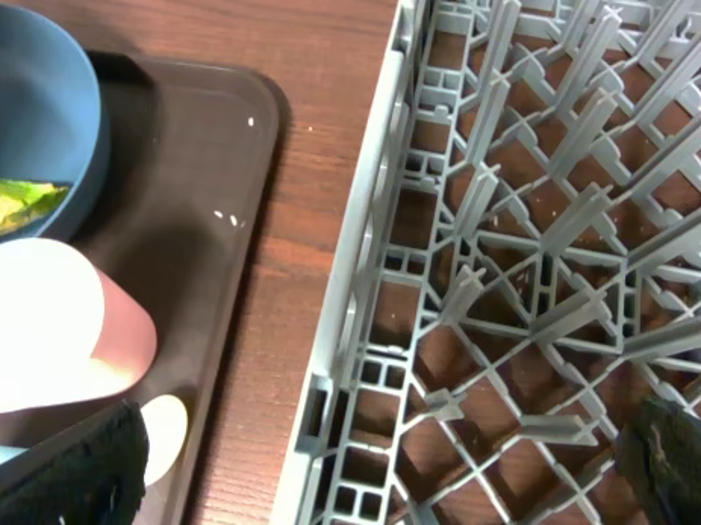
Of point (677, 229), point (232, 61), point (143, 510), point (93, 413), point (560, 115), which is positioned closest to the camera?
point (677, 229)

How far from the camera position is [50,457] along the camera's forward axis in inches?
2.84

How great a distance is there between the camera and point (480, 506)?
10.33 inches

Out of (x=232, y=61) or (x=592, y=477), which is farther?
(x=232, y=61)

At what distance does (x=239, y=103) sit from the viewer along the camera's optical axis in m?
0.350

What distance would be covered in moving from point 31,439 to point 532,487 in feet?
0.930

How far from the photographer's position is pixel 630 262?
28.0 centimetres

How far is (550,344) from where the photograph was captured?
0.274 m

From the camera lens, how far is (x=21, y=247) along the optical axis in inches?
9.01

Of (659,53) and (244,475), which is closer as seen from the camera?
(244,475)

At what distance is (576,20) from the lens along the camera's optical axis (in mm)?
325

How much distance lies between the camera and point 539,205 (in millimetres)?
307

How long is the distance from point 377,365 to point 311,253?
3.33 inches

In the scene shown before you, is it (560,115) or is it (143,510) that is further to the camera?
(560,115)

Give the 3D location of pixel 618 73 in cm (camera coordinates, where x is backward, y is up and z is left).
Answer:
(-33.3, 13.3, -18.9)

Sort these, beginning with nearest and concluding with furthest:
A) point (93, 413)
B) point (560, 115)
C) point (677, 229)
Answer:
point (677, 229), point (93, 413), point (560, 115)

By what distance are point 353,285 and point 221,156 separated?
0.175 meters

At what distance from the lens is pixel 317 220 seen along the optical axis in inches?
12.68

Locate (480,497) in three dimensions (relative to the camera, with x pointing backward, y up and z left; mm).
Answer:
(-263, -128, -71)

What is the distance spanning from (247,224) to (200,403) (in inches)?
4.38

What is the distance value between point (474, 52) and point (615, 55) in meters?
0.101

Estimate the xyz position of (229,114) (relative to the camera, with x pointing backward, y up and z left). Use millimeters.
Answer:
(-348, 104, 84)

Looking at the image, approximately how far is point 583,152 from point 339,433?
210 mm
